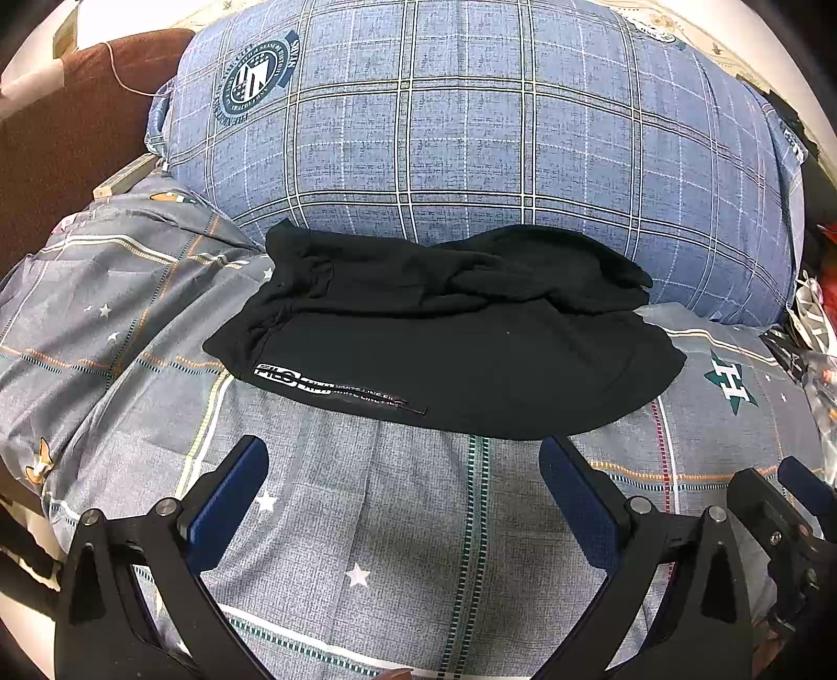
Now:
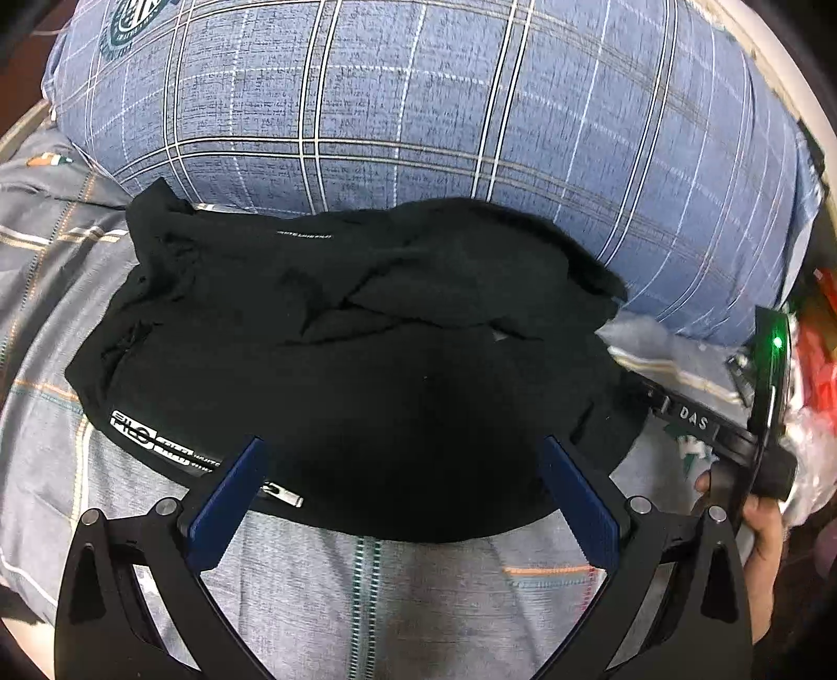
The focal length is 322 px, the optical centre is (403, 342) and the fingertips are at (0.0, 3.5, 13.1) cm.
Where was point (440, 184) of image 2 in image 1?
[498, 217]
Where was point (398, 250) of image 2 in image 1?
[478, 253]
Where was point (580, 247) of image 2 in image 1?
[610, 250]
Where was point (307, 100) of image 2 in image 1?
[399, 163]
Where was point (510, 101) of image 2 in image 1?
[534, 151]
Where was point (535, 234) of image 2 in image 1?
[573, 248]
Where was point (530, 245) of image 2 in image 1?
[570, 253]
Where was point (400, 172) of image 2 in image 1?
[470, 211]
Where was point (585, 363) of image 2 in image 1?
[626, 329]
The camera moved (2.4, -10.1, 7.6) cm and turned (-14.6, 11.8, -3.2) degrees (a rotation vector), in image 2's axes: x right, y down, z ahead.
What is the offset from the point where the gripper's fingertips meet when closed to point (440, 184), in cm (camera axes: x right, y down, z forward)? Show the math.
Same point in image 1: (498, 217)
Lens distortion: small
Corrected for the turn = (498, 217) rotated by (14.6, -11.8, 3.2) degrees = (447, 123)
Disparity in y = 123 - 184 = -61 px
Pixels from centre = 123 - 342 = -219 px
Depth = (focal length × move down - pixels from centre × move ahead) / disparity = (322 × (-10.1) - (-219) × 7.6) / (-61) = (-3252.2 - (-1664.4)) / (-61) = -1587.8 / (-61) = 26.0 cm
Right of the camera ≈ 3.3 cm
Down from the camera ≈ -14.0 cm
From the fingertips = (right, down, depth) - fingertips = (3.3, -14.0, 26.0) - (0.0, 3.5, 13.1) = (3.3, -17.5, 12.9) cm
Would closing now pinch that exact spot? no
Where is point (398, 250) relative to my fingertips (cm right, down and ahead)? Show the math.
Same point in image 1: (478, 253)
Lens distortion: small
Corrected for the turn = (478, 253) rotated by (14.6, -11.8, 3.2) degrees = (422, 163)
Disparity in y = 163 - 250 = -87 px
Pixels from centre = 163 - 342 = -179 px
Depth = (focal length × move down - pixels from centre × move ahead) / disparity = (322 × (-10.1) - (-179) × 7.6) / (-87) = (-3252.2 - (-1360.4)) / (-87) = -1891.8 / (-87) = 21.7 cm
Right of the camera ≈ -0.4 cm
Down from the camera ≈ -6.4 cm
From the fingertips = (right, down, depth) - fingertips = (-0.4, -6.4, 21.7) - (0.0, 3.5, 13.1) = (-0.4, -9.9, 8.6) cm
Would closing now pinch that exact spot? no
